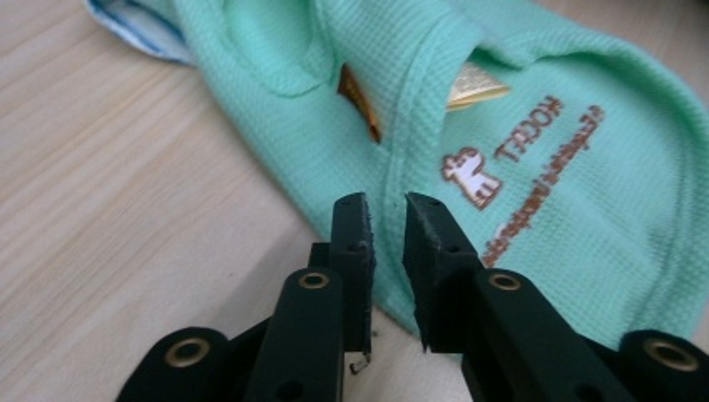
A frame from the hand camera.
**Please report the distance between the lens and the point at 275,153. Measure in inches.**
4.6

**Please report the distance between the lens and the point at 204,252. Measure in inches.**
4.7

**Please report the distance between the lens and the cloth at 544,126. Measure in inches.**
5.0

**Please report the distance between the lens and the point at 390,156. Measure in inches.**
4.2

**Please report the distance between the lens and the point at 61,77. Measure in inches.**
5.5

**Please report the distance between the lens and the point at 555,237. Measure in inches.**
4.3

